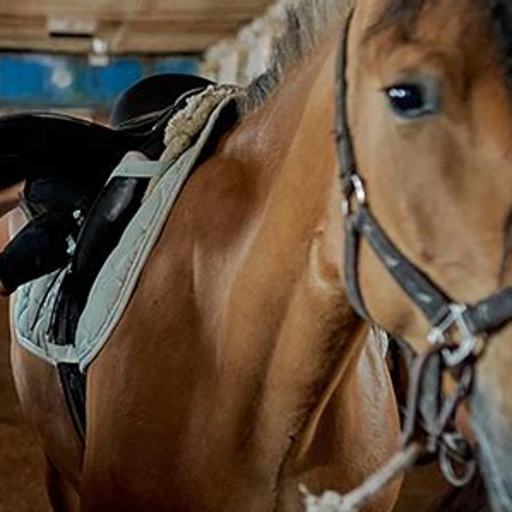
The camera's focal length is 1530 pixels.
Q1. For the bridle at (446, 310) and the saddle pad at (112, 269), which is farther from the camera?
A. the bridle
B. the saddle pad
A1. B.

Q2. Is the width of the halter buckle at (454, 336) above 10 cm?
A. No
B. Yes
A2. A.

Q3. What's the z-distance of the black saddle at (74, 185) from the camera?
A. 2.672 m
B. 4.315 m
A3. A.

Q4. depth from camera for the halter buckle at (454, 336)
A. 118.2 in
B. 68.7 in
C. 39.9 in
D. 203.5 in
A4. B.

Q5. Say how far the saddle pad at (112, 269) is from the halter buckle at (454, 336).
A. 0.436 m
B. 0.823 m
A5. B.

